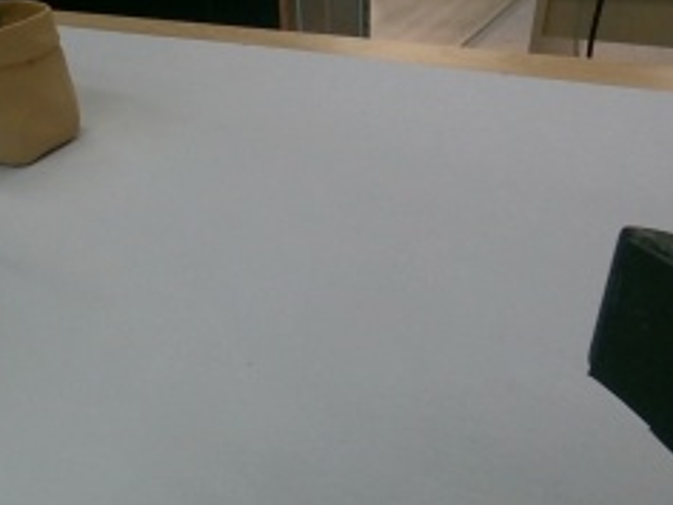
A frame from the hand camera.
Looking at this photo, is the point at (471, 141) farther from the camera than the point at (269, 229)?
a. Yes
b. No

a

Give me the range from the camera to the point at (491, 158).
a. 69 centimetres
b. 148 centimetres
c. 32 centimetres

c

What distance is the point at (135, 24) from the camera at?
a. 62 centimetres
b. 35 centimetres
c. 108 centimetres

a

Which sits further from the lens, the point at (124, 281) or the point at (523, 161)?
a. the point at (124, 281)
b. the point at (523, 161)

b

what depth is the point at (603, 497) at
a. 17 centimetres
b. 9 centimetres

a

